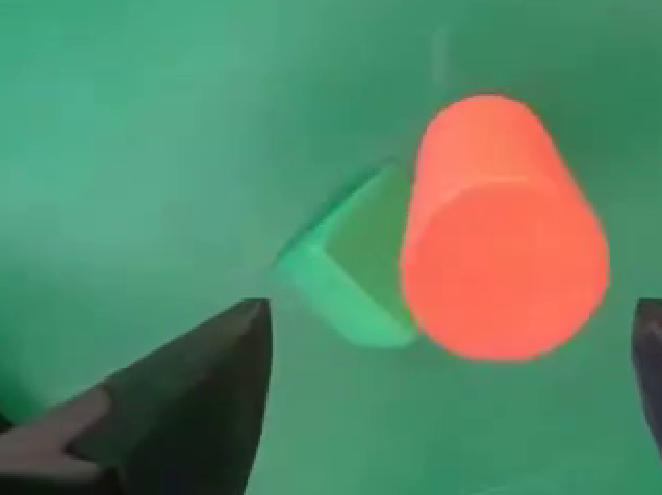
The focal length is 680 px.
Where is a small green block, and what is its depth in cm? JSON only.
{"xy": [348, 261], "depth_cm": 16.3}
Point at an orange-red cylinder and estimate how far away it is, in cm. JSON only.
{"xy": [502, 227], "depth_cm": 10.2}
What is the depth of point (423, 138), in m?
0.157
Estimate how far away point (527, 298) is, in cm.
10.7
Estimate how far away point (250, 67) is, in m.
0.159
